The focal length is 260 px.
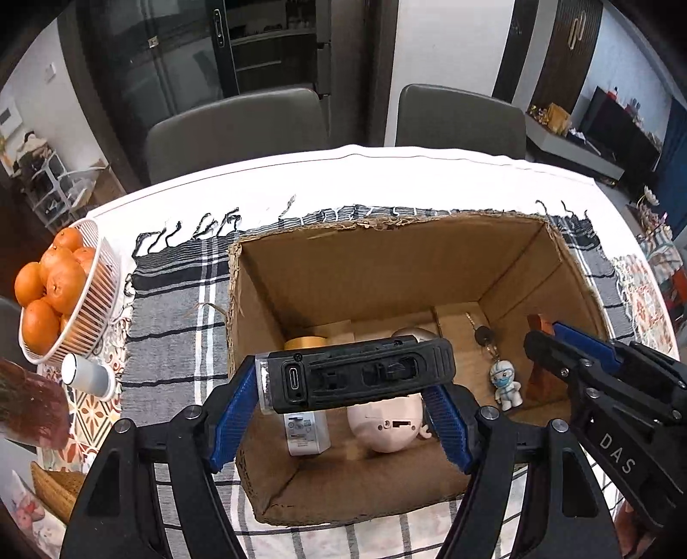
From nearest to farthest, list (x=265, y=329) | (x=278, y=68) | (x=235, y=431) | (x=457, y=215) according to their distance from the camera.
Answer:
(x=235, y=431)
(x=457, y=215)
(x=265, y=329)
(x=278, y=68)

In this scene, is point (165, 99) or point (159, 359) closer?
point (159, 359)

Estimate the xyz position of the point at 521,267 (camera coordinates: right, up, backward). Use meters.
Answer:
(0.167, 0.023, -0.201)

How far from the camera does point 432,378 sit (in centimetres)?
9.5

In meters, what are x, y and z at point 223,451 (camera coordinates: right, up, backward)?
(-0.037, -0.050, -0.066)

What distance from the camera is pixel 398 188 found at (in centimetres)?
38.7

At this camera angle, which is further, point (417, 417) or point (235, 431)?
point (417, 417)

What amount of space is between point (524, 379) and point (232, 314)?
0.864 ft

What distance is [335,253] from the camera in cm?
16.5

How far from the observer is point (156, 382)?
0.240 meters

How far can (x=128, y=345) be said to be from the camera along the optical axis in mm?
258

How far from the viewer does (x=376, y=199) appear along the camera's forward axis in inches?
14.71

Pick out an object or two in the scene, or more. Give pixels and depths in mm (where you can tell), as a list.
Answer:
- television (618, 128)
- dining bench (461, 123): 463 mm

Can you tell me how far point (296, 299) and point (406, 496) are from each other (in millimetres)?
160

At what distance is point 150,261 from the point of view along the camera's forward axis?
32.1cm

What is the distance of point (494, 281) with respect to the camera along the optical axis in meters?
0.241

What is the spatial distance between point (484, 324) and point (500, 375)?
0.067 metres

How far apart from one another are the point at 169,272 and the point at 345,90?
4.619 feet
